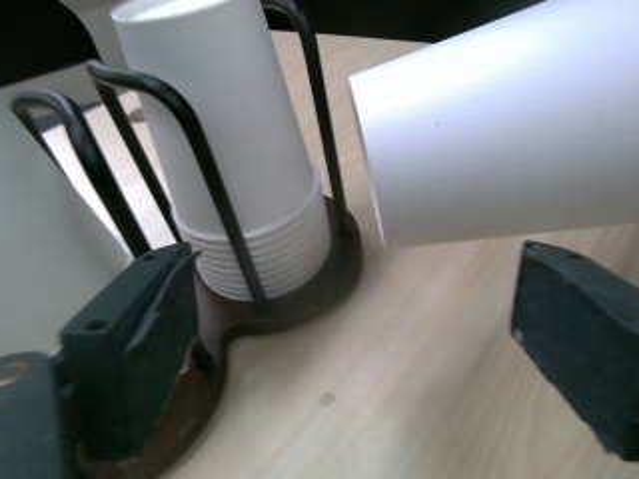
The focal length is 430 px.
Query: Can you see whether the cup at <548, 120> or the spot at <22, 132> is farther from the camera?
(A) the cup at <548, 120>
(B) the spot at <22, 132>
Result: B
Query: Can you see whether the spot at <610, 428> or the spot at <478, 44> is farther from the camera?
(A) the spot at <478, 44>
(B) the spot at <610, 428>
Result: A
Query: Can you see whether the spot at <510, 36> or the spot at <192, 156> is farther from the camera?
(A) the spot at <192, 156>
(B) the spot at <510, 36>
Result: A
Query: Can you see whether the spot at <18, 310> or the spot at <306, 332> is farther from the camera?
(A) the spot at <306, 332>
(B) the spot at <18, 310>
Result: A
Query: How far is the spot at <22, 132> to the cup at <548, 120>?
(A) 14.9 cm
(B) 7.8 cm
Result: A
